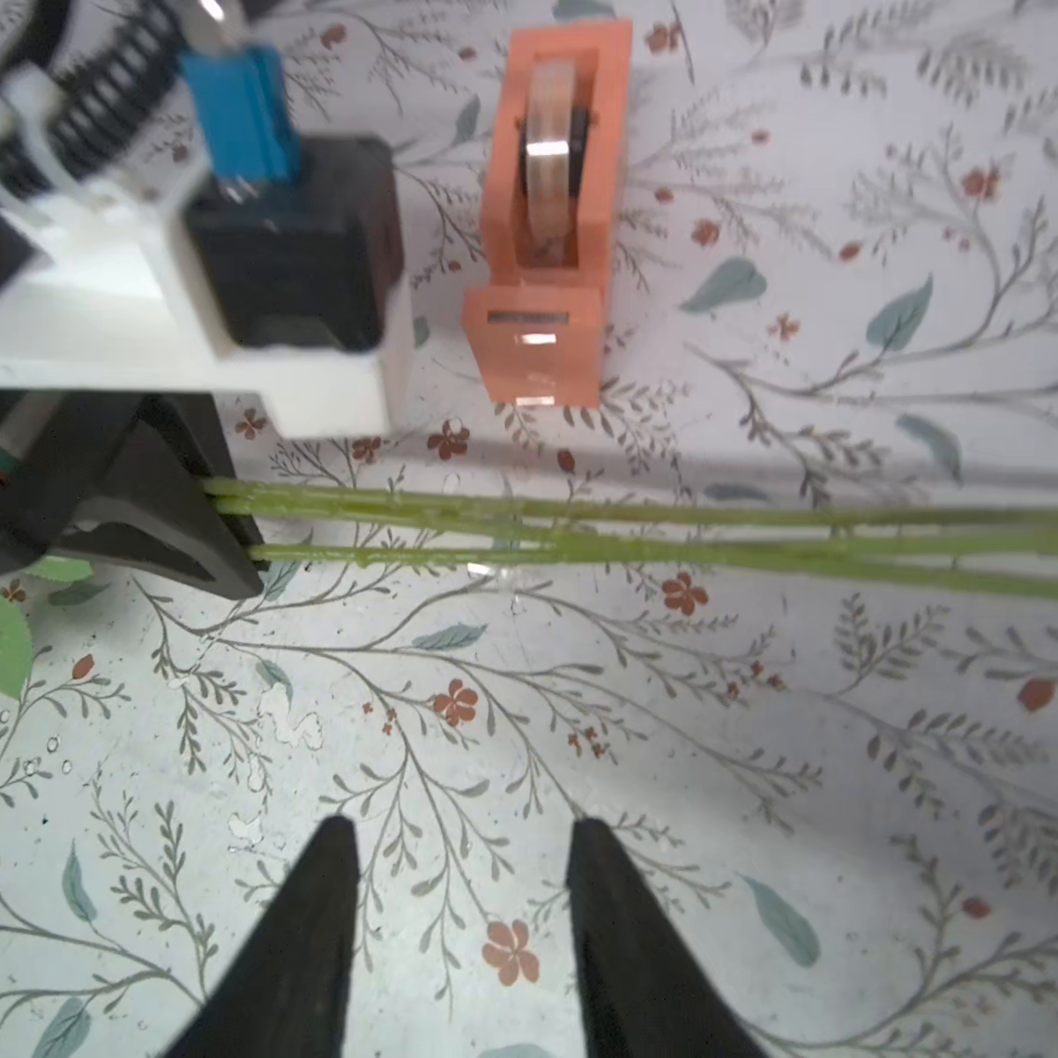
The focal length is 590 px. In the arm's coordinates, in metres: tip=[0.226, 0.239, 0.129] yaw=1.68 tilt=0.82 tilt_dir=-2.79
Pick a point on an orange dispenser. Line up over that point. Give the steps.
Orange dispenser: at (547, 229)
Going straight down, the gripper lands at: (552, 792)
Error right in the picture ≈ 0.011 m
Error up in the picture ≈ 0.173 m
Picture right, in the arm's axes = (cos(yaw), sin(yaw)) = (cos(1.68), sin(1.68)) = (-0.109, 0.994)
Picture up, in the arm's axes = (-sin(yaw), cos(yaw)) = (-0.994, -0.109)
Move = error right × picture right + error up × picture up = 0.011 × (-0.109, 0.994) + 0.173 × (-0.994, -0.109) = (-0.173, -0.008) m
Target = tip + move = (0.226, 0.239) + (-0.173, -0.008) = (0.053, 0.231) m
Distance to move = √((-0.173)² + (-0.008)²) = 0.173 m
Lined up before the move (within 0.02 m)? 0.173 ≥ 0.02, so no
